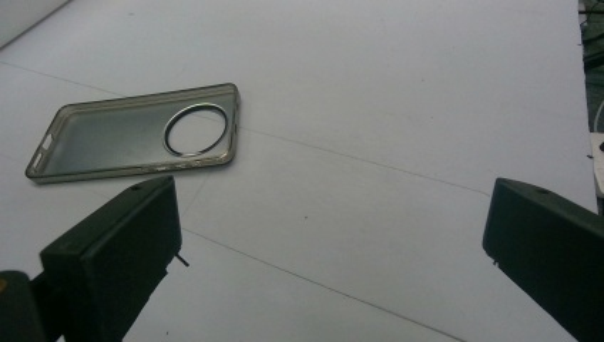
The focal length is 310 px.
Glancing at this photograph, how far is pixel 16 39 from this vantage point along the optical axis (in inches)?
14.25

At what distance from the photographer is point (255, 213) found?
214 millimetres

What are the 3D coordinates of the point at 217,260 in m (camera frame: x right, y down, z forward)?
(-0.054, 0.057, 0.199)

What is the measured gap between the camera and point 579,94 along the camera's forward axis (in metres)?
0.244

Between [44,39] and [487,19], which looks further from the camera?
[44,39]

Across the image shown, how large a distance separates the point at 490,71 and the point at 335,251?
210 mm

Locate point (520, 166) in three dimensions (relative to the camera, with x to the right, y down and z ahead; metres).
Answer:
(0.153, -0.003, 0.215)

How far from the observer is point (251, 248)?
20.1 centimetres

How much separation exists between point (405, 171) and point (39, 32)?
0.446 metres

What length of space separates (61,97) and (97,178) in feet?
0.396

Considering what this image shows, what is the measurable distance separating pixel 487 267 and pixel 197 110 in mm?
247

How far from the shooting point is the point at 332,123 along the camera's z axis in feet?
0.824

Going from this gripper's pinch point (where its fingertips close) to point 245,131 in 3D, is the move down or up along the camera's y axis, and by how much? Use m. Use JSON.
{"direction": "up", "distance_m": 0.038}

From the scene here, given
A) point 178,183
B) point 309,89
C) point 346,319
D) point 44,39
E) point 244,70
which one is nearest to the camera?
point 346,319

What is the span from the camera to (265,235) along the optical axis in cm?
20.4

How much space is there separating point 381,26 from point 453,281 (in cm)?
25.3

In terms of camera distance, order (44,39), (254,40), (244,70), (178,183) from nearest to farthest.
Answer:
(178,183)
(244,70)
(254,40)
(44,39)

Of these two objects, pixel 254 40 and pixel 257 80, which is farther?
pixel 254 40

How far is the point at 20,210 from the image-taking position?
23.3 centimetres

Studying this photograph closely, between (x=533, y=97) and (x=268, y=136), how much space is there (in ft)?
0.705

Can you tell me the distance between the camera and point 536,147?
0.726 ft

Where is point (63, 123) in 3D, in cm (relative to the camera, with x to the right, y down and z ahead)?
(-21.6, -4.3, 27.9)

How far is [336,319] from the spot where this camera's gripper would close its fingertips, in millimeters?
99

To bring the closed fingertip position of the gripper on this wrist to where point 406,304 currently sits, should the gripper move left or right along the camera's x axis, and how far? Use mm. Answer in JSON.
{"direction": "right", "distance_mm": 51}

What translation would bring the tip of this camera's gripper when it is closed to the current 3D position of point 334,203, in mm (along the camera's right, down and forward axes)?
(14, 16, 101)

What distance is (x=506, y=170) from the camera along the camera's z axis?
8.42 inches

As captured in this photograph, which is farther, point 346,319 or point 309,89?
point 309,89
